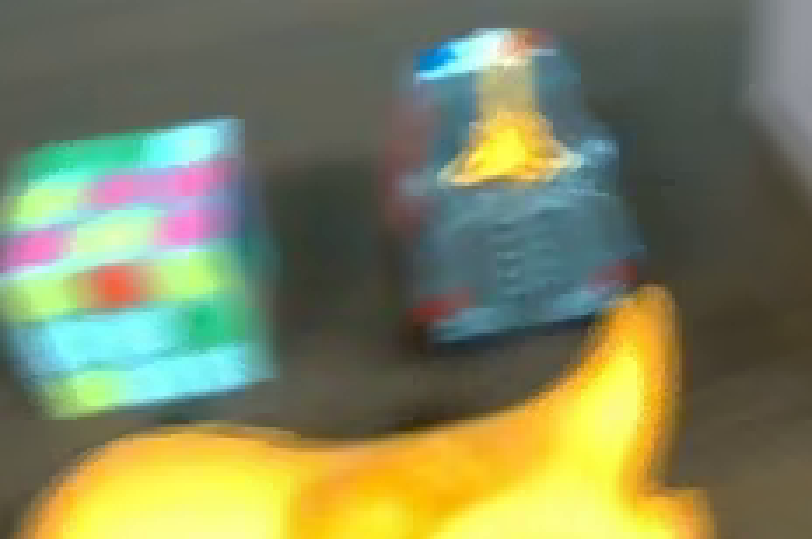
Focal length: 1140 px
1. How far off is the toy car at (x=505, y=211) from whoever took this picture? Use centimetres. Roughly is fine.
28 centimetres
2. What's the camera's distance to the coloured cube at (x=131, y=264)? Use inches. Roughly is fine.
11 inches
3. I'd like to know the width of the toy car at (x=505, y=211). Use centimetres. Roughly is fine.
6 centimetres
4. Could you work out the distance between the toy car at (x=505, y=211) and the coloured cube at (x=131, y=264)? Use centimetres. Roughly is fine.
10 centimetres
